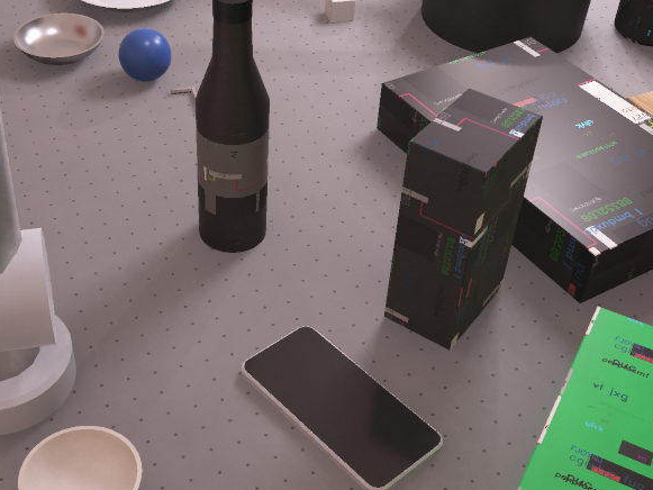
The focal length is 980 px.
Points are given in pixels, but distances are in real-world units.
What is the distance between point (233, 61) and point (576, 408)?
0.354 m

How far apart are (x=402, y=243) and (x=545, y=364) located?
151 mm

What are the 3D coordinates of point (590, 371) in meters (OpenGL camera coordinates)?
(0.186, -0.089, -0.705)

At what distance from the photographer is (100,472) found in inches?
26.43

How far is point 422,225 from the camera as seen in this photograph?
28.69 inches

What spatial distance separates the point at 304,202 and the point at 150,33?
27.0 cm

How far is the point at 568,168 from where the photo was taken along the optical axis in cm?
88.6

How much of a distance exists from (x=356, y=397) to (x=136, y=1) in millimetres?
658

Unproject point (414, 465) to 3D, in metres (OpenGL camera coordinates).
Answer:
(0.061, -0.154, -0.690)

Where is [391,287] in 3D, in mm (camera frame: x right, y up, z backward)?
(52, -33, -784)

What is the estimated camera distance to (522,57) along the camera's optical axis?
3.372ft

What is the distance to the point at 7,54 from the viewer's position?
108.1 centimetres

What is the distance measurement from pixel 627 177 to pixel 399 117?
223 millimetres

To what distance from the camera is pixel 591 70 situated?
1.125 meters

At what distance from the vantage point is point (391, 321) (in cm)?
80.5

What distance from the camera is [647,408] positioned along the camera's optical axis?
2.240 feet

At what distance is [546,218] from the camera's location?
834mm
